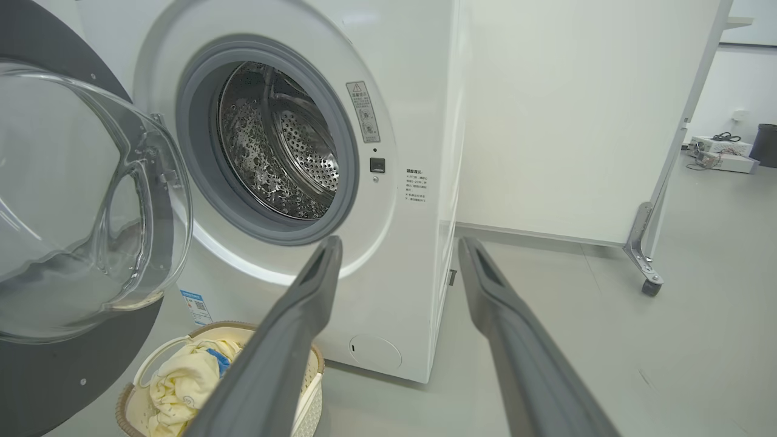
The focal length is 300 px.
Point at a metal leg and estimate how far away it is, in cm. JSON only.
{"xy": [654, 281], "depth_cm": 84.1}
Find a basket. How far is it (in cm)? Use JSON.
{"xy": [136, 408], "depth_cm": 45.1}
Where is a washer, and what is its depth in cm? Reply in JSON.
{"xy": [365, 114], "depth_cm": 39.3}
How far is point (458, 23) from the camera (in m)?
0.331
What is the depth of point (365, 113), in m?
0.392
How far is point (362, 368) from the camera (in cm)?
66.1
